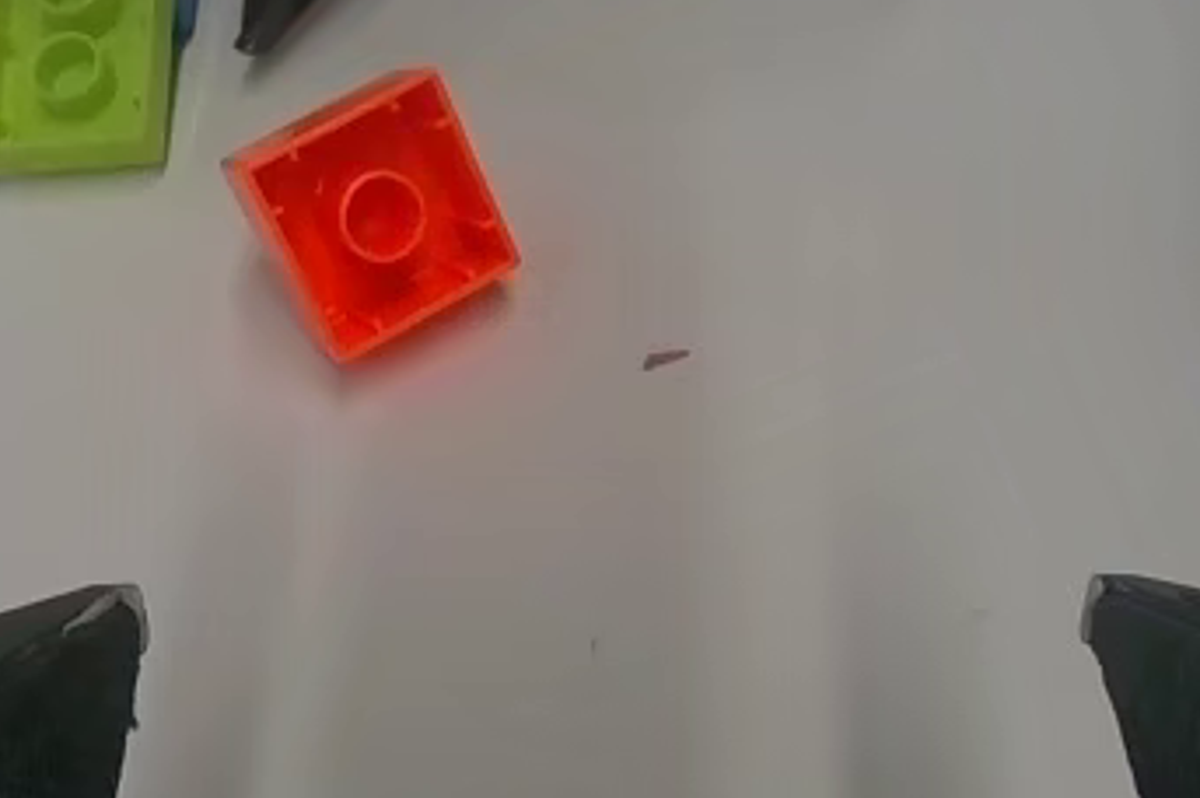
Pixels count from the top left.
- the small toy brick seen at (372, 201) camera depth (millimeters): 196
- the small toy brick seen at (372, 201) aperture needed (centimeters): 3.2
